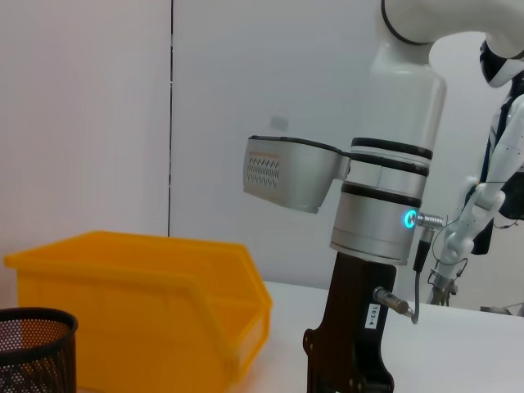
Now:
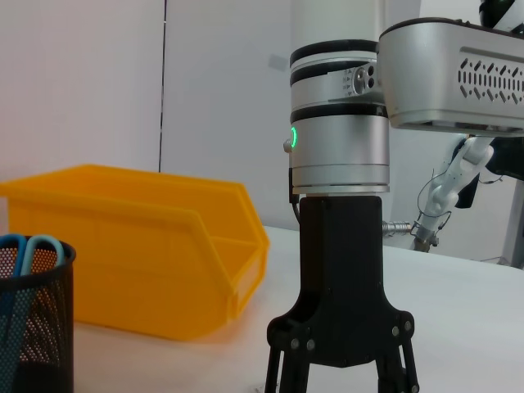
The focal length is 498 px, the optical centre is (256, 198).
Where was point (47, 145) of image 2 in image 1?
[58, 213]
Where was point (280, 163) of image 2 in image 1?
[286, 219]
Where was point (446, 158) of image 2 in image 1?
[459, 204]
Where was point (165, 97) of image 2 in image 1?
[173, 159]
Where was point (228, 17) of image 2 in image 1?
[230, 83]
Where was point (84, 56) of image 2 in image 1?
[94, 127]
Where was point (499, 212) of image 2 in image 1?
[518, 257]
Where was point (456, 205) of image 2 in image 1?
[472, 252]
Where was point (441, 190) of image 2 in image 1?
[455, 237]
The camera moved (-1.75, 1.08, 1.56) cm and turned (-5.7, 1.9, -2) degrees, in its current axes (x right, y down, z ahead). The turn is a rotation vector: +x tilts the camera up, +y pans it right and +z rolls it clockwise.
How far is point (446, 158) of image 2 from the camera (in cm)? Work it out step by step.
In image 1: (459, 204)
Lens distortion: small
Without the rotation = (459, 204) rotated by (5.7, -1.9, 2) degrees = (441, 161)
Parallax in x = 441 − 446 = -5 px, too small to triangulate
Estimated depth ≈ 205.1 cm
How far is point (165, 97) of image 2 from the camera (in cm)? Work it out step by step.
In image 1: (173, 159)
Lens distortion: small
Without the rotation = (173, 159) rotated by (5.7, -1.9, 2) degrees = (157, 105)
Parallax in x = 157 − 165 = -8 px, too small to triangulate
Estimated depth ≈ 85.1 cm
